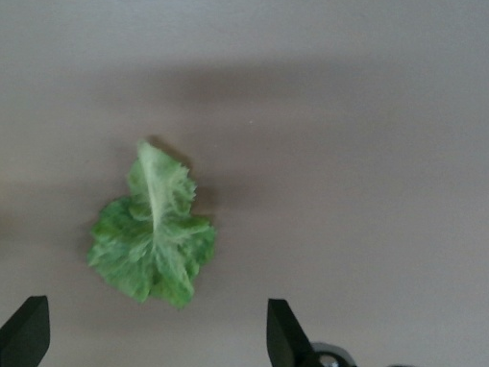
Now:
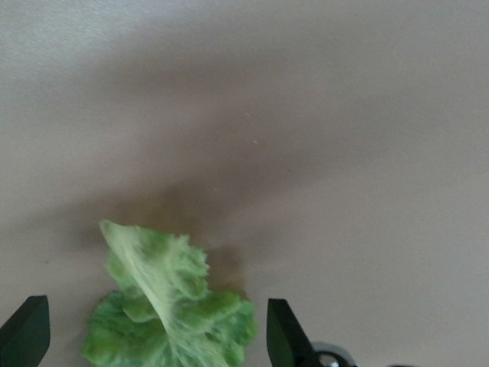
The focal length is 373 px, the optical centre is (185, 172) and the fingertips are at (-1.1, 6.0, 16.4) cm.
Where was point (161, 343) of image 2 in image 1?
[147, 239]
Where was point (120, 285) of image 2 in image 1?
[131, 192]
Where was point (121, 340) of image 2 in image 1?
[119, 231]
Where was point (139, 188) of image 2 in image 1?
[166, 128]
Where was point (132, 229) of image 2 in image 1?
[156, 150]
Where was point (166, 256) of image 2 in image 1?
[171, 176]
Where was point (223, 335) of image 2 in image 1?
[188, 251]
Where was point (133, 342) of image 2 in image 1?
[127, 234]
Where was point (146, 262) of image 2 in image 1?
[157, 176]
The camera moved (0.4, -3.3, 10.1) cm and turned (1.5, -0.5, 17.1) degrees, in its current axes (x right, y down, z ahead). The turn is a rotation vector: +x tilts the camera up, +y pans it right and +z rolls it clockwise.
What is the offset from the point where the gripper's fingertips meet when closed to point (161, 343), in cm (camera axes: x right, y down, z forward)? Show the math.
Match in image 1: (147, 239)
Lens distortion: small
With the camera's turn undone = (147, 239) rotated by (-1.5, 0.5, -17.1) degrees = (173, 257)
Disparity in y = 257 − 343 = -86 px
Pixels from centre = 257 − 172 = 85 px
Depth = (focal length × move down − pixels from centre × move ahead) ÷ disparity = (373 × (-3.3) − 85 × 10.1) ÷ (-86) = (-1230.9 − 858.5) ÷ (-86) = -2089.4 ÷ (-86) = 24.3 cm
Right of the camera = (x − centre x) × depth ÷ focal length = (161 − 185) × 24.3 ÷ 373 = -1.6 cm
Down from the camera = (y − centre y) × depth ÷ focal length = (343 − 172) × 24.3 ÷ 373 = 11.1 cm
From the fingertips = (right, down, depth) − fingertips = (-1.6, 11.1, 24.3) − (-1.1, 6.0, 16.4) = (-0.5, 5.1, 7.9) cm
Would closing now pinch that exact spot? no
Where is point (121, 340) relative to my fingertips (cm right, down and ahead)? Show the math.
Match in image 1: (119, 231)
Lens distortion: small
With the camera's turn undone = (119, 231) rotated by (-1.5, 0.5, -17.1) degrees = (144, 257)
Disparity in y = 257 − 340 = -83 px
Pixels from centre = 257 − 172 = 85 px
Depth = (focal length × move down − pixels from centre × move ahead) ÷ disparity = (373 × (-3.3) − 85 × 10.1) ÷ (-83) = (-1230.9 − 858.5) ÷ (-83) = -2089.4 ÷ (-83) = 25.2 cm
Right of the camera = (x − centre x) × depth ÷ focal length = (121 − 185) × 25.2 ÷ 373 = -4.3 cm
Down from the camera = (y − centre y) × depth ÷ focal length = (340 − 172) × 25.2 ÷ 373 = 11.4 cm
From the fingertips = (right, down, depth) − fingertips = (-4.3, 11.4, 25.2) − (-1.1, 6.0, 16.4) = (-3.2, 5.4, 8.8) cm
Would closing now pinch that exact spot? no
